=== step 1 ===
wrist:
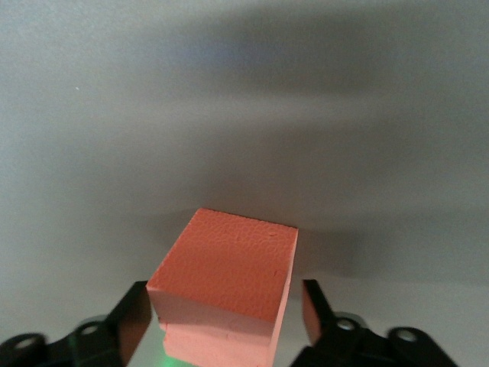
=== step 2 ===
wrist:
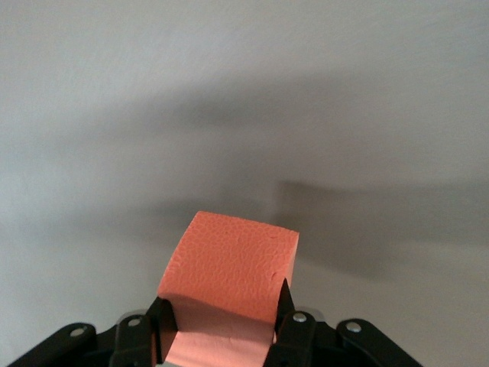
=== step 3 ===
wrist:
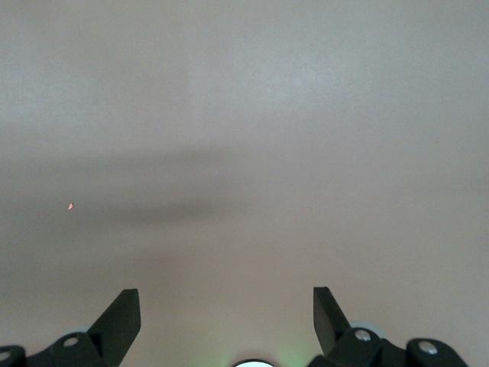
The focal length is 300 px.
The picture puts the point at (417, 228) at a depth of 61.9 cm.
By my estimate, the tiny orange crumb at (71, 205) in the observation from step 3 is 59.3 cm from the camera.
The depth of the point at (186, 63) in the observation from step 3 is 53.1 cm.
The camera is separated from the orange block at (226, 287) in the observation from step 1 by 12.5 cm.
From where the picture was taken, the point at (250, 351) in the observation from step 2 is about 12.9 cm away.
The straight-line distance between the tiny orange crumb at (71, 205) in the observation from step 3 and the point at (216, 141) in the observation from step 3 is 32.3 cm.
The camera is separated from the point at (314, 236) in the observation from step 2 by 23.3 cm.
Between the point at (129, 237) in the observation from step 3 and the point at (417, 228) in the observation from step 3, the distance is 60.4 cm.
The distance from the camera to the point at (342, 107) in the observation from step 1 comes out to 12.5 cm.
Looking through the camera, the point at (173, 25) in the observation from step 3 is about 51.6 cm away.
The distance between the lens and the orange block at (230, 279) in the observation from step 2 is 13.1 cm.
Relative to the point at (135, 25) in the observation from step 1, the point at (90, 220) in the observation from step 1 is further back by 8.8 cm.
